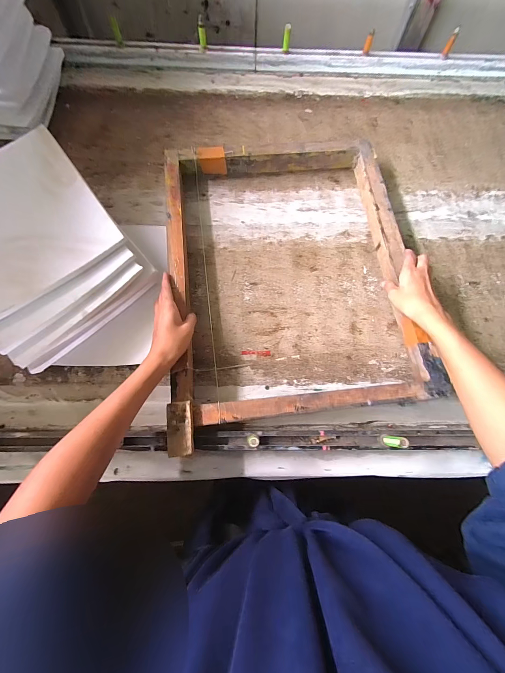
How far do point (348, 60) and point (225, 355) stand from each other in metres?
0.757

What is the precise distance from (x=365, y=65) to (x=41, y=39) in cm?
70.5

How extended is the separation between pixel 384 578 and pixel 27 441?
442mm

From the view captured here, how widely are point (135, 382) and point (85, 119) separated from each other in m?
0.642

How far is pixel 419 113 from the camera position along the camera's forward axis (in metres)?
0.638

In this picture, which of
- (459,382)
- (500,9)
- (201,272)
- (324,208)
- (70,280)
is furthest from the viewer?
(500,9)

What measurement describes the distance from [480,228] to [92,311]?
71.7cm

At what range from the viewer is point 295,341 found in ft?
1.545

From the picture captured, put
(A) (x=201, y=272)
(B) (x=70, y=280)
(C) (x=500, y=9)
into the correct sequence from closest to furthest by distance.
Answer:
(B) (x=70, y=280), (A) (x=201, y=272), (C) (x=500, y=9)

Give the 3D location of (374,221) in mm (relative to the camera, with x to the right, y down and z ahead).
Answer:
(224, -211, 507)

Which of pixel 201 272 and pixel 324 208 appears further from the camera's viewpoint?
pixel 324 208

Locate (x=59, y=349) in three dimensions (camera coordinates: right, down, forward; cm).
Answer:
(-28.4, 1.9, 40.9)

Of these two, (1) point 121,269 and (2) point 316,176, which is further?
(2) point 316,176

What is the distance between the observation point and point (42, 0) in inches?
32.38

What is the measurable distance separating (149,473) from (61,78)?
34.45 inches

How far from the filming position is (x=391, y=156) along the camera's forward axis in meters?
0.598

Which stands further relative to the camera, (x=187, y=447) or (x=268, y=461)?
(x=268, y=461)

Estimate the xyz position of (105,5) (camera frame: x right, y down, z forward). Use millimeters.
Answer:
(-456, -1031, 862)

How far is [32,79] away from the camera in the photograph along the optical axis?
22.10 inches

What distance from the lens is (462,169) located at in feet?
1.956

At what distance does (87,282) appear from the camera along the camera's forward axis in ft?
1.311

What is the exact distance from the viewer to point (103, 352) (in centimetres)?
46.5

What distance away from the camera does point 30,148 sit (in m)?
0.442
